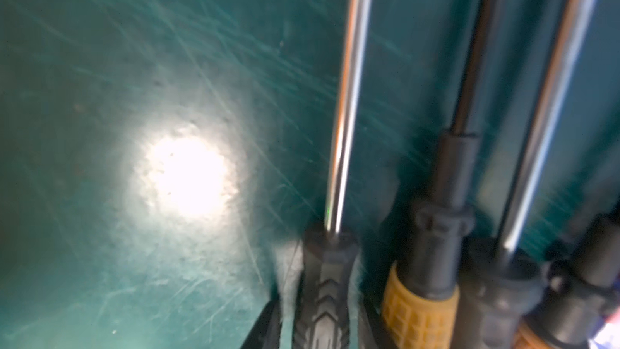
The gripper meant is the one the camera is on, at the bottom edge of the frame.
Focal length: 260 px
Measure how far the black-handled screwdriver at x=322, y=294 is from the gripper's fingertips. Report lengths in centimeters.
3 centimeters away.
